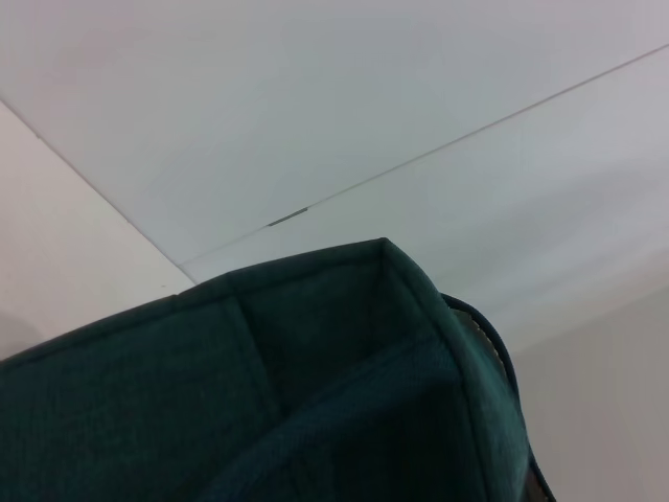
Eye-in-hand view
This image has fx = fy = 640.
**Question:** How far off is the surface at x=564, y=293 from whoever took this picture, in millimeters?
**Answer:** About 1260 mm.

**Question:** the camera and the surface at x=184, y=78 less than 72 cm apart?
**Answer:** Yes.

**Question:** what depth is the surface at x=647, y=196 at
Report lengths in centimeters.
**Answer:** About 95.7 cm.

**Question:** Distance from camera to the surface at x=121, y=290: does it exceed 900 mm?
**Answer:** No.

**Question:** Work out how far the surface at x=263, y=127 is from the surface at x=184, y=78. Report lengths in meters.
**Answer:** About 0.087 m.

